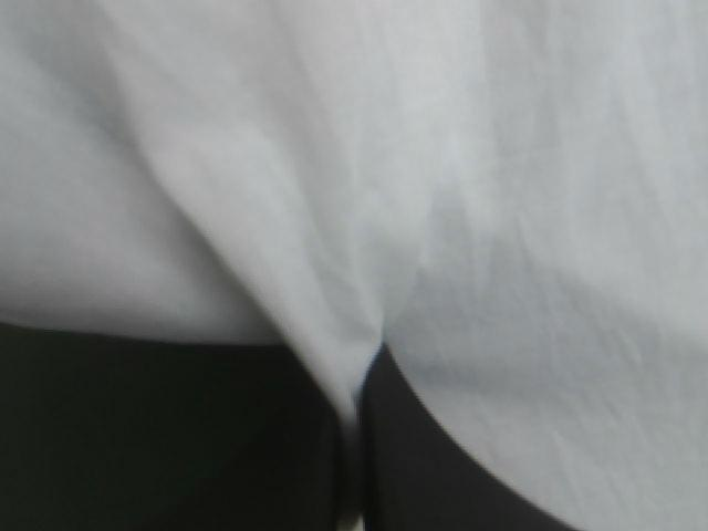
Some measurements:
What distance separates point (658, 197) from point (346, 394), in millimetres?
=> It comes to 72 mm.
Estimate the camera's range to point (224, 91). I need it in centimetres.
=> The camera is 10.1 cm from point (224, 91).
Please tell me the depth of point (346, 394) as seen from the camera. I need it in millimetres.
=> Somewhere near 99 mm.
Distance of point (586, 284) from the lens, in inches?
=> About 4.5 in.
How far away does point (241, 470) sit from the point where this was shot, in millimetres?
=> Estimated at 71 mm.
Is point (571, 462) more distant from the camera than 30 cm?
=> No
